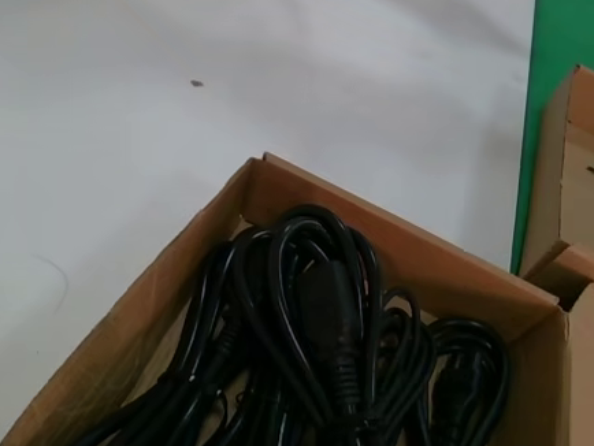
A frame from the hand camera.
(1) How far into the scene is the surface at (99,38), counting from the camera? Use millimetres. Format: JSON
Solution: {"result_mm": 401}
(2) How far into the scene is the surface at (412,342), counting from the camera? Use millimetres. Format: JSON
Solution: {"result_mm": 281}
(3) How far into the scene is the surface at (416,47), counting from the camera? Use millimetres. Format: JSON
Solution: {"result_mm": 520}
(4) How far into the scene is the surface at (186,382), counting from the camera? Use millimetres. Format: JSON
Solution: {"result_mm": 226}
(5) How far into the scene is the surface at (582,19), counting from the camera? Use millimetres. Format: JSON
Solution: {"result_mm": 666}
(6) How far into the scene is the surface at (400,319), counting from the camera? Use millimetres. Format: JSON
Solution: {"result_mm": 286}
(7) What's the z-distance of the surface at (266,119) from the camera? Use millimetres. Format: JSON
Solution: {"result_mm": 396}
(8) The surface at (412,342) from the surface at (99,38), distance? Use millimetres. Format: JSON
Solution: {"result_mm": 313}
